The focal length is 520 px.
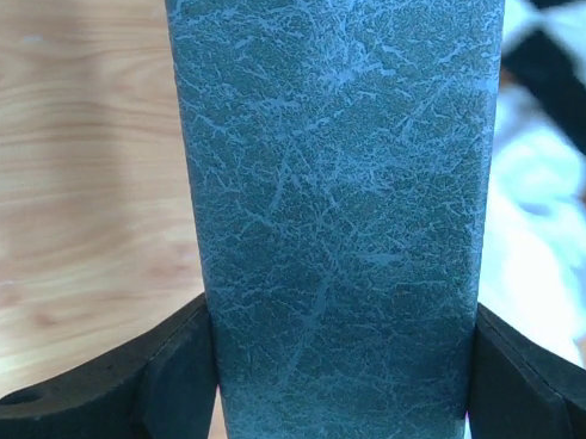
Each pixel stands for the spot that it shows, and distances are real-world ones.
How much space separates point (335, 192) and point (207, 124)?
0.03 m

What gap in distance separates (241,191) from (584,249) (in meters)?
0.39

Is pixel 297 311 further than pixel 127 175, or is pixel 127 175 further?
pixel 127 175

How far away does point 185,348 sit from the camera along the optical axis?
0.10m

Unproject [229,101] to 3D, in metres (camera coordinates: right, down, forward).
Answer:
(-0.012, -0.023, 0.105)

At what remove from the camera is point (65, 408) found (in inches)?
2.60

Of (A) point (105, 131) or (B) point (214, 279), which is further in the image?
(A) point (105, 131)

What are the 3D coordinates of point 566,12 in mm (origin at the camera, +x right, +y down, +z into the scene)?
(156, -118, 280)

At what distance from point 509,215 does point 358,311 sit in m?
0.25

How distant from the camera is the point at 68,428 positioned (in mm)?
63

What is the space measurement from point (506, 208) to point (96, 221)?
0.824 feet

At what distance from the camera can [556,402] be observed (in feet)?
0.24

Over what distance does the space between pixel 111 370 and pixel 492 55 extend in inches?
3.44

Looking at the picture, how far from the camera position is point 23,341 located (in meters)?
0.28

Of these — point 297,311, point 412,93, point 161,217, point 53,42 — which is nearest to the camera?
point 412,93

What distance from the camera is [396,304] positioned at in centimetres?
11.5

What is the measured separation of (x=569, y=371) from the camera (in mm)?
84

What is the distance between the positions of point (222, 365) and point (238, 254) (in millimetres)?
31

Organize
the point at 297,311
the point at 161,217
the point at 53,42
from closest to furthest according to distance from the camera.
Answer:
the point at 297,311, the point at 53,42, the point at 161,217

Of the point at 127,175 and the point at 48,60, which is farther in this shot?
the point at 127,175

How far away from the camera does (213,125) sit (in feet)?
0.35

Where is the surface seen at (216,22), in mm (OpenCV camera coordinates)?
(-14, -37, 99)

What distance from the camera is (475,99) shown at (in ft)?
0.32
